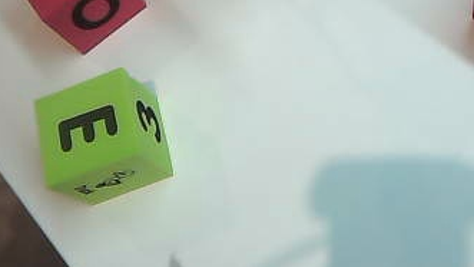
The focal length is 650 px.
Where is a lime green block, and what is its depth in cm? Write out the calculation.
Pixel: (100, 127)
Edge pixels: (44, 160), (159, 116)
Apparent size = sqrt((159 - 44)^2 + (160 - 116)^2) = 123 px
Real size ≈ 6.6 cm
Depth = focal length * real size / apparent size = 650 * 6.6 / 123 = 34.9 cm
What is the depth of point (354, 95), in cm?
35.7
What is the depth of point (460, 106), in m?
0.341
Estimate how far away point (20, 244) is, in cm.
120.1
